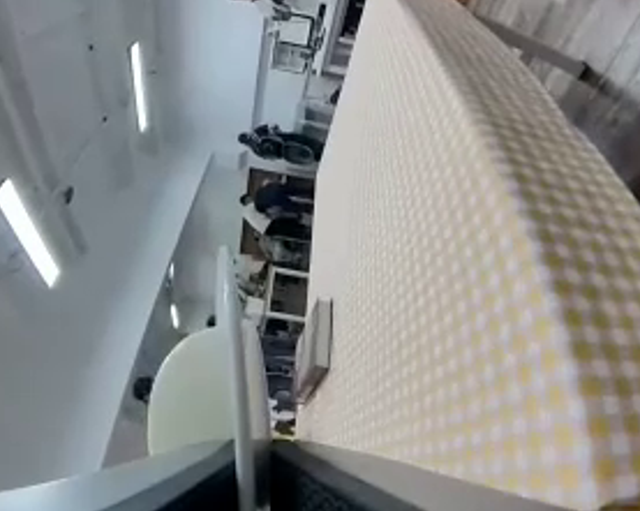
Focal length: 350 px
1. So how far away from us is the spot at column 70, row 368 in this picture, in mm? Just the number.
3150
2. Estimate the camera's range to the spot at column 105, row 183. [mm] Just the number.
4437
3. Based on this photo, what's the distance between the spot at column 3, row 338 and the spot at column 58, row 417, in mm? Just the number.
1072
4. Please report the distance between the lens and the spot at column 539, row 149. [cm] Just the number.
29.6
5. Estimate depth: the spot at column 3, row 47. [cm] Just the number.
198.1
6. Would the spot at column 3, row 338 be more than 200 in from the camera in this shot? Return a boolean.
False
